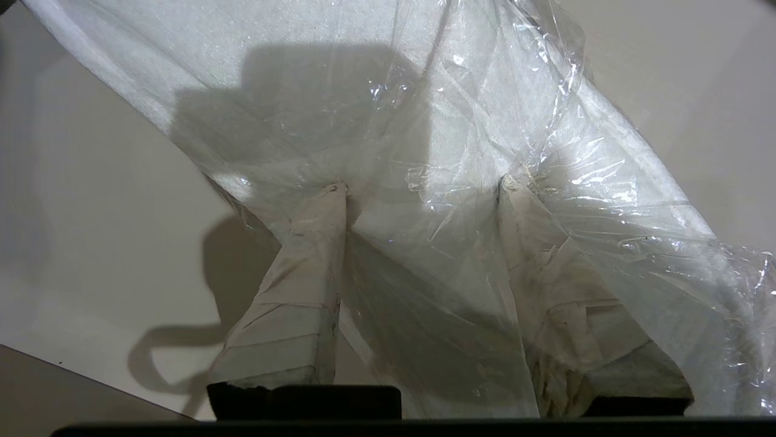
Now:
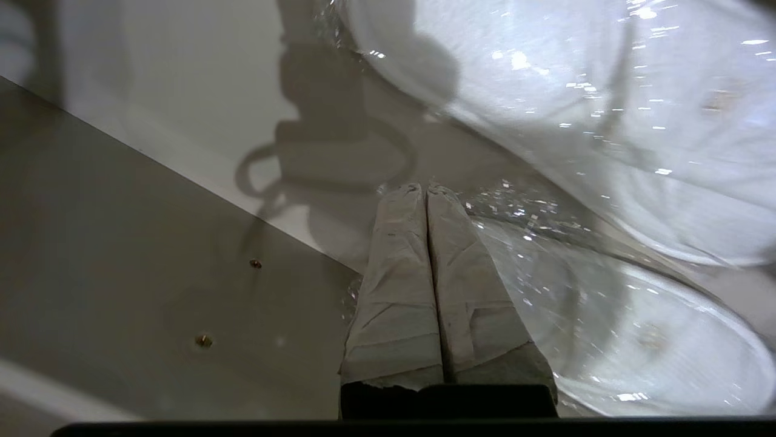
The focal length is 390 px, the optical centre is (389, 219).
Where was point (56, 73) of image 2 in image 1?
out of view
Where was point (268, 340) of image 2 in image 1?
out of view
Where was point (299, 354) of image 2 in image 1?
out of view
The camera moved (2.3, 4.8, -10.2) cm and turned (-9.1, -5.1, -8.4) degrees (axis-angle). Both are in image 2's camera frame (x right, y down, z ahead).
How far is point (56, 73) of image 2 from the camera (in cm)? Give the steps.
Match in image 1: out of view, so can't triangulate
Depth by eye ≈ 21.8 cm
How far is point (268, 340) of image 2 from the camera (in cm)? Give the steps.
Match in image 1: out of view, so can't triangulate
Depth by eye ≈ 19.2 cm
